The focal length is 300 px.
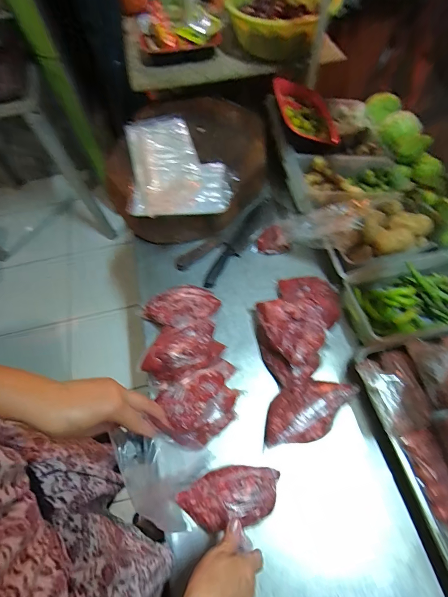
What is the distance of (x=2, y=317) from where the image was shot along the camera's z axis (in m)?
1.525

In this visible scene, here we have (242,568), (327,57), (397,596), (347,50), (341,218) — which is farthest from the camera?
(347,50)

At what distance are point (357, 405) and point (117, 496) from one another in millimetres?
483

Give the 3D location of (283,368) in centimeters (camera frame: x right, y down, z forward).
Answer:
(11.5, 13.7, 56.6)

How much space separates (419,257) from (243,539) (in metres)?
0.631

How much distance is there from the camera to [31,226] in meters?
1.842

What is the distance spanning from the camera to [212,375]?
52.6 centimetres

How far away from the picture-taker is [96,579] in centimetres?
30.5

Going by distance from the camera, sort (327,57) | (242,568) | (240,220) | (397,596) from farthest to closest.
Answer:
1. (327,57)
2. (240,220)
3. (397,596)
4. (242,568)

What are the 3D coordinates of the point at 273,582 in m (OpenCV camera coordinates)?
(0.077, 0.443, 0.443)

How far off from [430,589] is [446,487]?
0.474ft

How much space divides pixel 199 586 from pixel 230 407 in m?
0.258

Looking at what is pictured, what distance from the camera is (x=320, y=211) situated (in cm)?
65.3

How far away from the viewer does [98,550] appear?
335 millimetres

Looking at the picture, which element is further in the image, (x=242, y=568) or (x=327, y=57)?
(x=327, y=57)

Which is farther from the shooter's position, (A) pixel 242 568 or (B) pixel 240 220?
(B) pixel 240 220

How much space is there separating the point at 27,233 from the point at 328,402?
1.987 meters

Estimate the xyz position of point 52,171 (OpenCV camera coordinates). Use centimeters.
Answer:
(-100.1, -73.8, 183.8)

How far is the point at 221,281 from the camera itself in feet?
2.347

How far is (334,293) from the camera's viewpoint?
2.074ft

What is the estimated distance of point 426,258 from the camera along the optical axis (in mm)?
628

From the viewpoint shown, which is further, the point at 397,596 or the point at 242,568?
the point at 397,596

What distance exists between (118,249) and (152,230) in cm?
90.4
